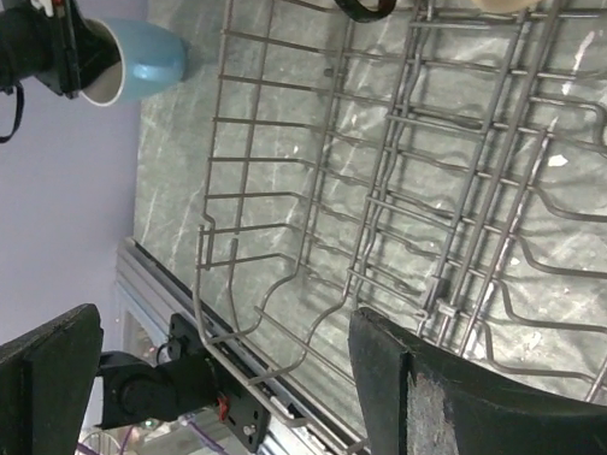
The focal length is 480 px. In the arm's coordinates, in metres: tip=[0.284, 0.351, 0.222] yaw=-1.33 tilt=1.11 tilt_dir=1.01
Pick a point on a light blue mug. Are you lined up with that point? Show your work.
Light blue mug: pixel (152, 53)
Where the gripper would land if lowered vertically: (535, 250)
Gap right in the image ≈ -0.336 m
Gap up in the image ≈ 0.158 m
Image right, in the arm's axes = (cos(yaw), sin(yaw)) = (cos(-1.33), sin(-1.33)) = (0.238, -0.971)
Image up, in the arm's axes = (-sin(yaw), cos(yaw)) = (0.971, 0.238)
Move = gap right × image right + gap up × image up = -0.336 × (0.238, -0.971) + 0.158 × (0.971, 0.238) = (0.073, 0.364) m
Goal = tip + move = (0.284, 0.351) + (0.073, 0.364) = (0.357, 0.715) m
Length of the move = √(0.073² + 0.364²) = 0.371 m
Lined up (within 0.02 m)? 0.371 ≥ 0.02, so no
